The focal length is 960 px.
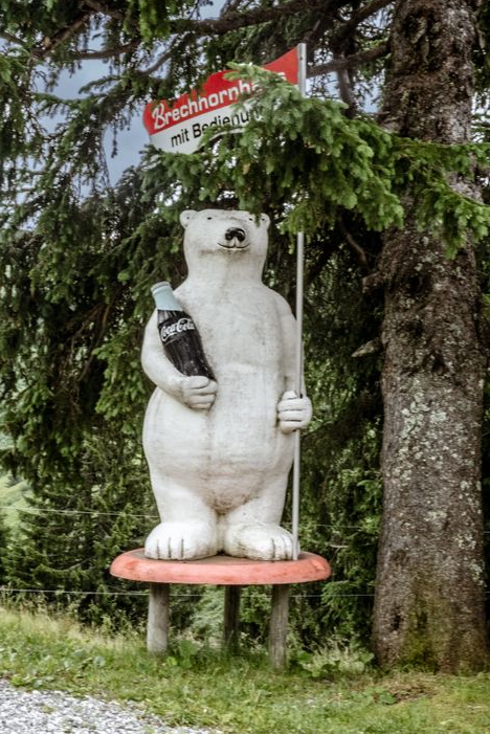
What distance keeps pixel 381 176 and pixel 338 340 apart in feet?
9.33

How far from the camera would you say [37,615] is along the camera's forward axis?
8.37 m

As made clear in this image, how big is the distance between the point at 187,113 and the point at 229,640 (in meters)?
3.20

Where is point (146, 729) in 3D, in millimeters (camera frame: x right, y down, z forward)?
(-411, 1506, 4007)

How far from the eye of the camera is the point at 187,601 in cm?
1868

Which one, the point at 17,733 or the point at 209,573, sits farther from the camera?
the point at 209,573

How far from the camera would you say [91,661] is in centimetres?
504

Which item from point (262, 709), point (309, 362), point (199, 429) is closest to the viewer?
point (262, 709)

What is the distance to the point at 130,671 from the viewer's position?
16.2ft

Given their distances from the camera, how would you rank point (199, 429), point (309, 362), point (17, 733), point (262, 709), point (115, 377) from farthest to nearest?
point (309, 362)
point (115, 377)
point (199, 429)
point (262, 709)
point (17, 733)

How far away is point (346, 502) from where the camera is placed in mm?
8821

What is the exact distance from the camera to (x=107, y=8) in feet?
20.3

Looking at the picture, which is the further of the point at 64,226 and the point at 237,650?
the point at 64,226

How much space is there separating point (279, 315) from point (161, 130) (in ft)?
4.68

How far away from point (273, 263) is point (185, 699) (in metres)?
3.47

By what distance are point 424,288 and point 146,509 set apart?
14.0 metres

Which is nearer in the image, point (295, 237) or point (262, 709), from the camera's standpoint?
point (262, 709)

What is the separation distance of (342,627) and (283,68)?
8.05 metres

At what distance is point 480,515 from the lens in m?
5.57

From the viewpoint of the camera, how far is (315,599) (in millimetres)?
13784

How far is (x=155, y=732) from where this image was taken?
13.0 ft

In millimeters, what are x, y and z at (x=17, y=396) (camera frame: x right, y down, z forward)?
(-1798, 231, 7595)

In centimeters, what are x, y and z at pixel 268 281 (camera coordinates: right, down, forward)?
(17, -63, 708)
